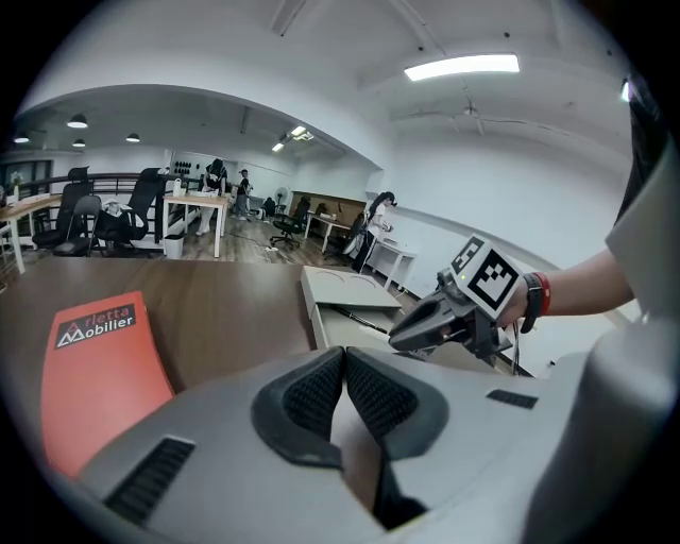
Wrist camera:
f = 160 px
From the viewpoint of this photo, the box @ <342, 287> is 0.4m away.
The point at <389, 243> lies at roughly 2.7m from the camera.
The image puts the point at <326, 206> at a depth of 4.5m.
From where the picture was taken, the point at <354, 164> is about 3.6m away.
